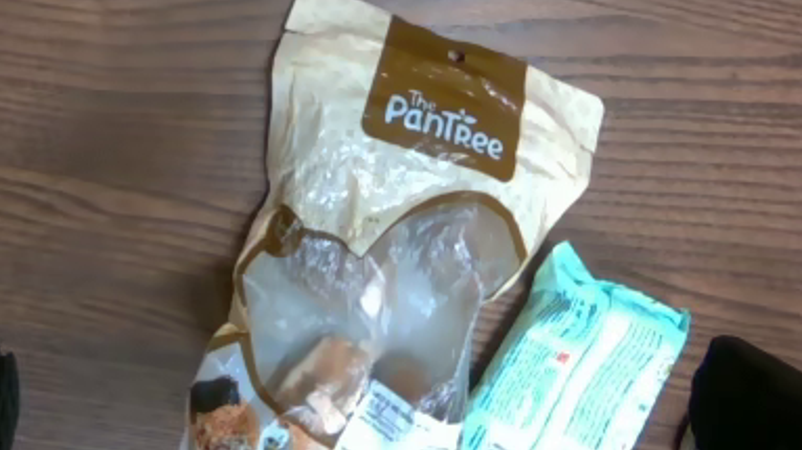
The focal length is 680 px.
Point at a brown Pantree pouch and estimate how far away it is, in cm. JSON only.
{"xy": [392, 258], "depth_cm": 28.4}
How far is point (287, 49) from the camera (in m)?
0.300
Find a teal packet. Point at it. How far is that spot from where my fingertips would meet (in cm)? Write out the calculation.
Where the fingertips would meet: pixel (327, 374), depth: about 9.5 cm
Teal packet: pixel (570, 381), depth: about 30.3 cm
Forward = object depth - fingertip depth = 30.3 - 9.5 = 20.8 cm
Right of the fingertips: about 10.7 cm
Down from the fingertips: about 7.7 cm
Straight-line distance = sqrt(forward^2 + right^2 + down^2) = sqrt(20.8^2 + 10.7^2 + 7.7^2) = 24.6 cm
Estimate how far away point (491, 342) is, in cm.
32.1
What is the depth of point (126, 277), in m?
0.309
